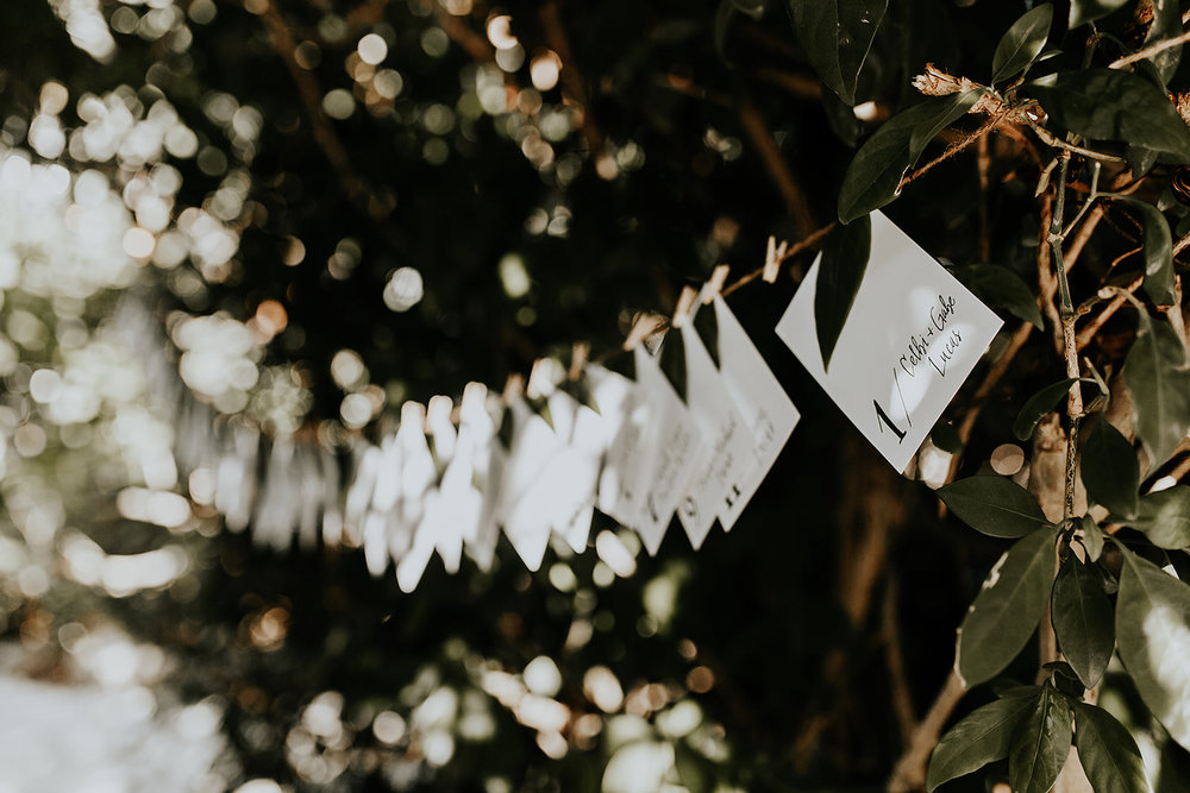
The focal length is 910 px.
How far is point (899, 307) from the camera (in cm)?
37.0
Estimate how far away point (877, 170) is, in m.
0.338
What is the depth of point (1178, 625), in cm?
31.0
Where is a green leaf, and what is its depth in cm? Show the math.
Pixel: (1006, 608)
Edges: (966, 685), (1048, 528)
Span in pixels = √((1048 - 966)² + (685 - 528)²) = 177 px
Real span ≈ 6.5 cm
Depth = focal length · real span / span in pixels = 910 · 6.5 / 177 = 33.4 cm
